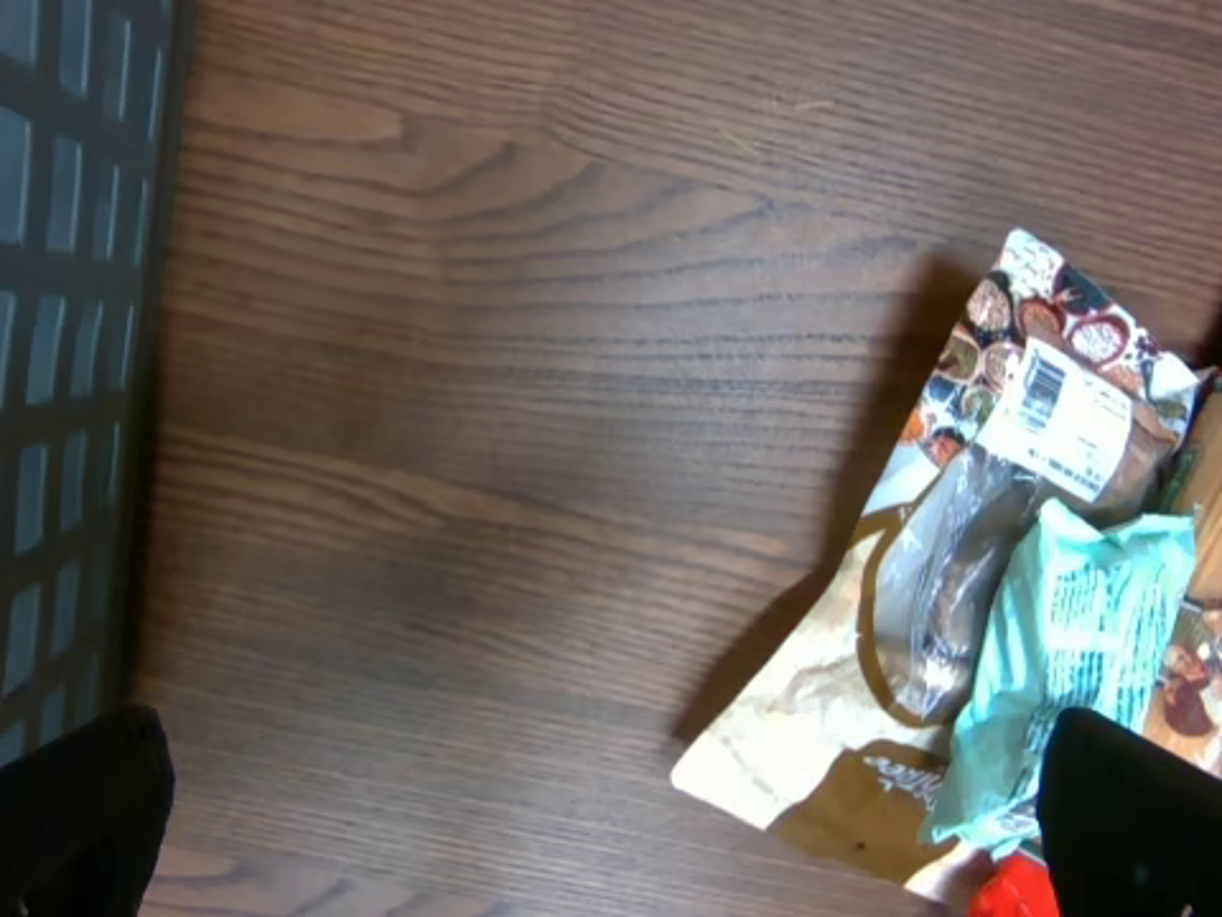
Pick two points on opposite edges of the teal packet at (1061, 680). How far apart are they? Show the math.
Real size ≈ 5.6 cm
Endpoints: (980, 654), (1145, 707)
Size in pixels = √((1145 − 980)² + (707 − 654)²) = 173 px
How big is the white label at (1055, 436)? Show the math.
Real size ≈ 3.8 cm
Endpoints: (1036, 473), (1089, 372)
Size in pixels = √((1089 − 1036)² + (473 − 372)²) = 114 px
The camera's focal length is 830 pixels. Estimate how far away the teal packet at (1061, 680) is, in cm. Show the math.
Distance from the camera = focal length × real size ÷ size in pixels = 830 × 5.6 ÷ 173 = 26.9 cm
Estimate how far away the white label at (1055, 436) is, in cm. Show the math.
Distance from the camera = focal length × real size ÷ size in pixels = 830 × 3.8 ÷ 114 = 27.7 cm
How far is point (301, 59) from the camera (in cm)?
28.3
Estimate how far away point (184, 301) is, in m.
0.291
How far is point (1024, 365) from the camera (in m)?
0.266
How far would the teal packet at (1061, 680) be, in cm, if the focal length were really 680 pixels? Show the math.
Distance from the camera = focal length × real size ÷ size in pixels = 680 × 5.6 ÷ 173 = 22.0 cm
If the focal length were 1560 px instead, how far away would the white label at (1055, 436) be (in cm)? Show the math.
Distance from the camera = focal length × real size ÷ size in pixels = 1560 × 3.8 ÷ 114 = 52.0 cm
